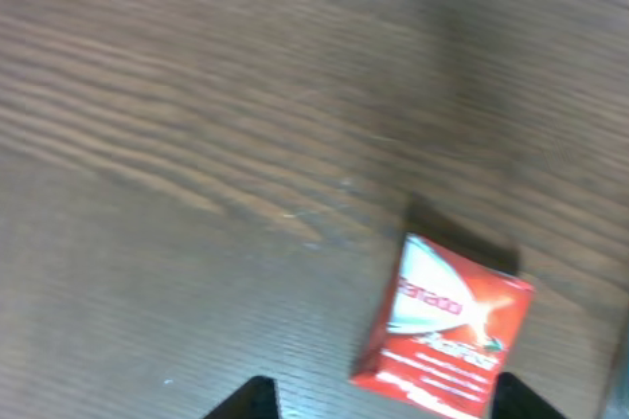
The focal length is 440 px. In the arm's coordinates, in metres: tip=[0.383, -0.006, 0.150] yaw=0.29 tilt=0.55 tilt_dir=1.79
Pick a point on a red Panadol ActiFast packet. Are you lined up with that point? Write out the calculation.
Red Panadol ActiFast packet: pixel (454, 304)
Going straight down, the gripper lands at: (359, 325)
Offset right in the picture ~ 0.048 m
Offset up in the picture ~ 0.015 m
Picture right, in the arm's axes = (cos(yaw), sin(yaw)) = (cos(0.29), sin(0.29)) = (0.958, 0.286)
Picture up, in the arm's axes = (-sin(yaw), cos(yaw)) = (-0.286, 0.958)
Move = offset right * picture right + offset up * picture up = 0.048 * (0.958, 0.286) + 0.015 * (-0.286, 0.958) = (0.042, 0.028) m
New position = tip + move = (0.383, -0.006) + (0.042, 0.028) = (0.425, 0.022) m
Length of the move = sqrt(0.042**2 + 0.028**2) = 0.050 m
Lined up (within 0.02 m)? 0.050 >= 0.02, so no
